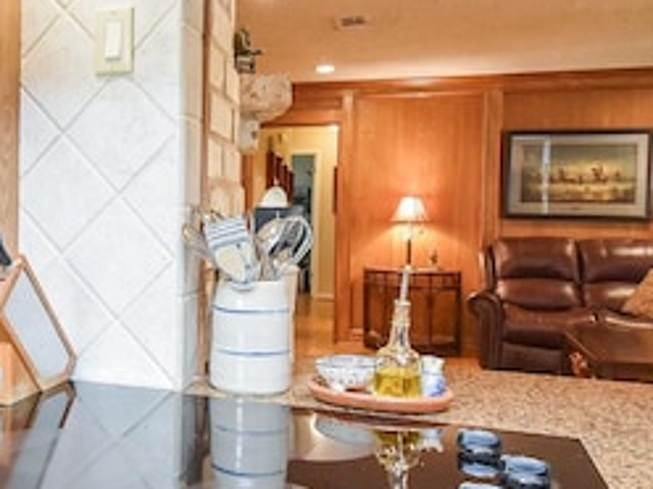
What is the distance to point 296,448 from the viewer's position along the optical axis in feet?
3.21

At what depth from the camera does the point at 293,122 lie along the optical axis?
648 cm

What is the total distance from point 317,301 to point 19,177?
7.72 meters

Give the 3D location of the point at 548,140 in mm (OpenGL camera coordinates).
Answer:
(1547, 765, -6086)

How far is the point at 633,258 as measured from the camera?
18.3 ft

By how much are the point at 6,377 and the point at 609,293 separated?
4943 mm

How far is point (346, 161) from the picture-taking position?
633 centimetres

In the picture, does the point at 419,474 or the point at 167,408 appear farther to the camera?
the point at 167,408

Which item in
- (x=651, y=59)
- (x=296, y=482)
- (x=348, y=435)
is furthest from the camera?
(x=651, y=59)

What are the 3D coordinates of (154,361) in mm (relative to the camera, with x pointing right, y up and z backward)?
(-284, -191, -1220)

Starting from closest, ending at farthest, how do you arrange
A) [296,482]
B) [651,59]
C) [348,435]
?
1. [296,482]
2. [348,435]
3. [651,59]

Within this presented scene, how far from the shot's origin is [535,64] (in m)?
5.73

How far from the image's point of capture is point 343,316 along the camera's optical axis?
6.32 m

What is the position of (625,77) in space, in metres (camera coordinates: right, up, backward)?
(2.03, 1.19, -6.01)

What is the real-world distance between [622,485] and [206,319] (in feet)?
2.24

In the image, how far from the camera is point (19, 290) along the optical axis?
3.61 feet

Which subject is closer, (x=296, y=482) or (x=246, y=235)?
(x=296, y=482)

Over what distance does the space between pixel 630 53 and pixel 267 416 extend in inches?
196

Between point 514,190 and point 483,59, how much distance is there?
1.12m

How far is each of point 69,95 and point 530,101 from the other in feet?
17.5

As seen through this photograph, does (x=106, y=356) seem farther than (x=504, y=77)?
No

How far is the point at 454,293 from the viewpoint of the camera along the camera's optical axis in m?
6.19

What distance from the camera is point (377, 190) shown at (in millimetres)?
6326
